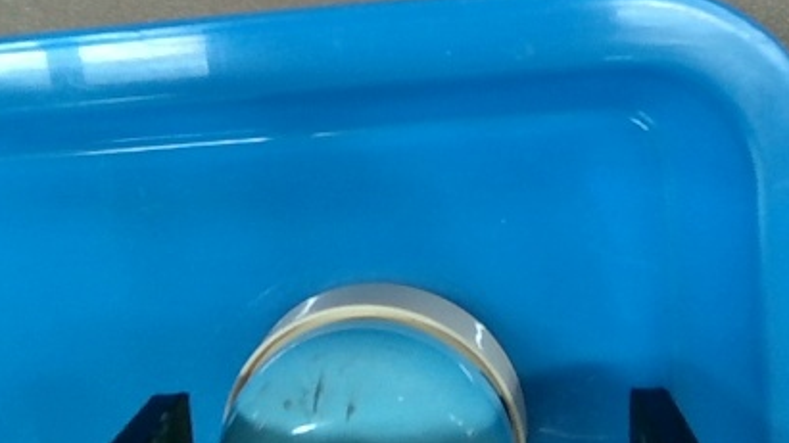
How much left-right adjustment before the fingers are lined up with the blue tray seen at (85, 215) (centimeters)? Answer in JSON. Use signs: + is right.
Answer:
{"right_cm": -7.3}
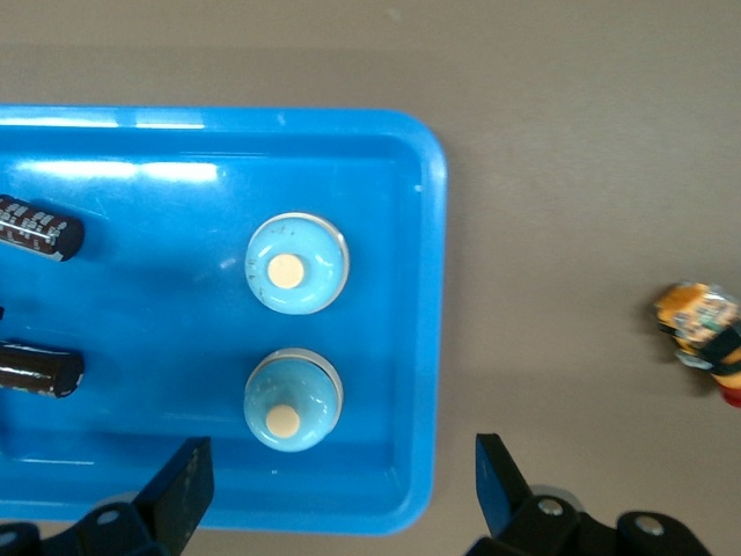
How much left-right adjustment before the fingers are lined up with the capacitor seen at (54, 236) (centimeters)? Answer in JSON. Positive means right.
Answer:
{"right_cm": -17.7}
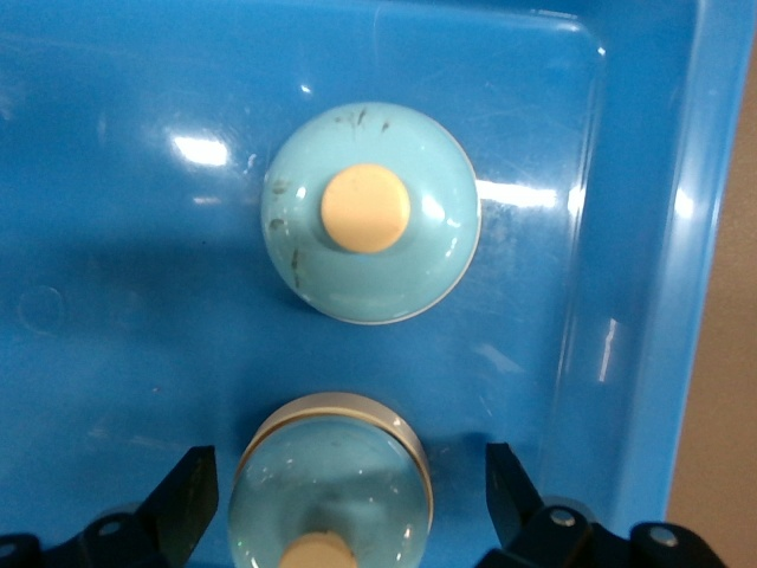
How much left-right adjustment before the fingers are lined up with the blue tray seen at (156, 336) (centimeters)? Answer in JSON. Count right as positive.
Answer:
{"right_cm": -6.4}
